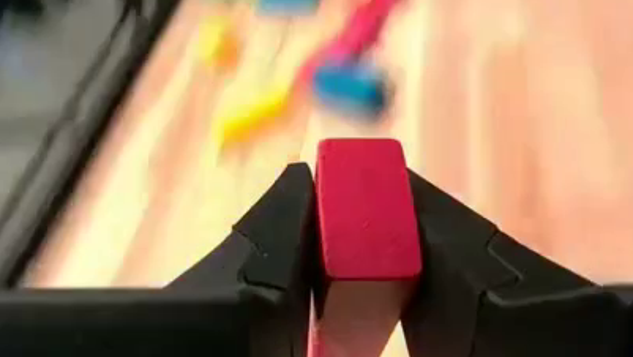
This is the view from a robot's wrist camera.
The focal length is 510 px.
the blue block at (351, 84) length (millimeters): 61
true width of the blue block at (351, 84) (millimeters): 40
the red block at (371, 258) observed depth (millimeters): 74
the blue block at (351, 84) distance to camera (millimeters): 413
